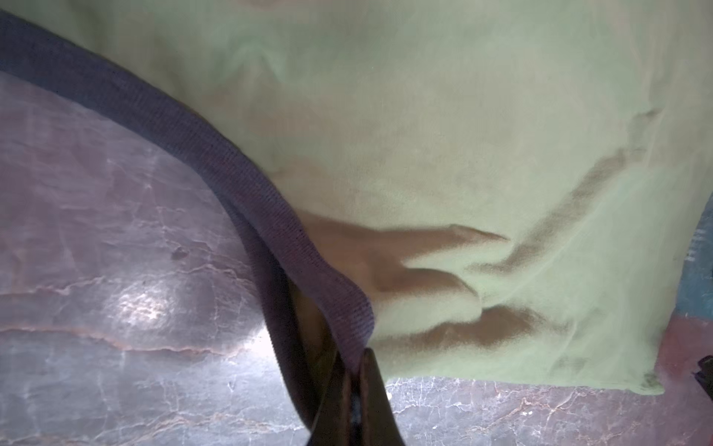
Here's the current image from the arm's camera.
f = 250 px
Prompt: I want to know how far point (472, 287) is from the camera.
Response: 16.7 cm

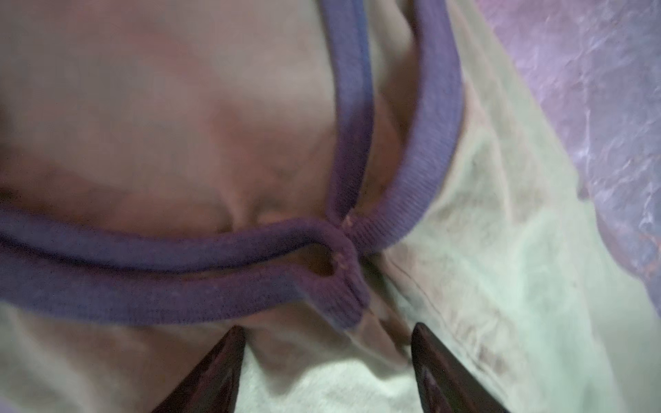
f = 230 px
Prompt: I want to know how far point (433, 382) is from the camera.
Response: 7.7 cm

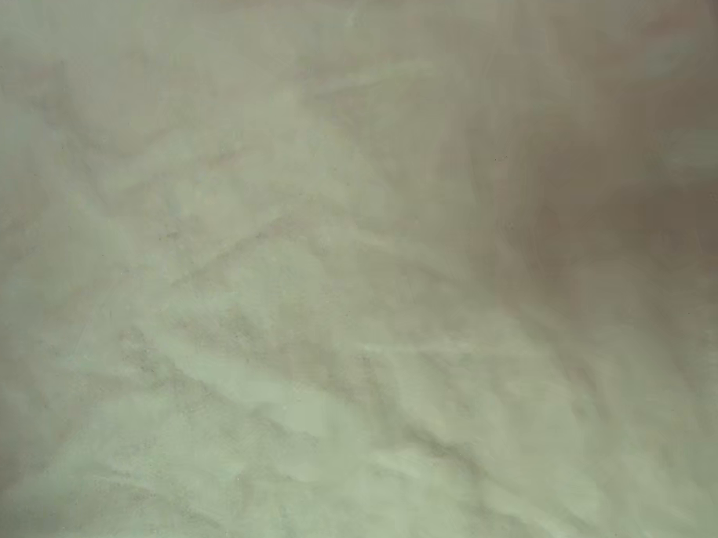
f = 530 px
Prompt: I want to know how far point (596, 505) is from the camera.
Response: 16.4 cm

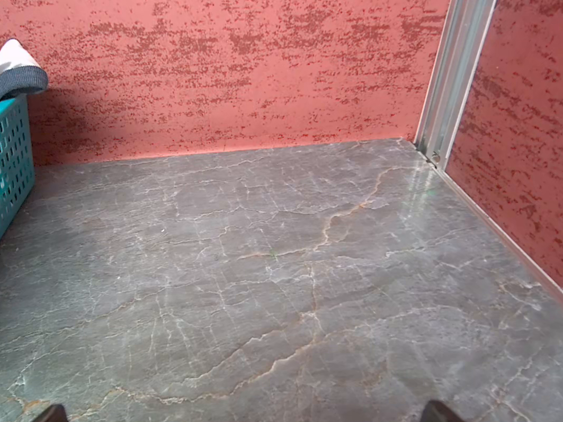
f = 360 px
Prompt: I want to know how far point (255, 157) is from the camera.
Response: 43.3 cm

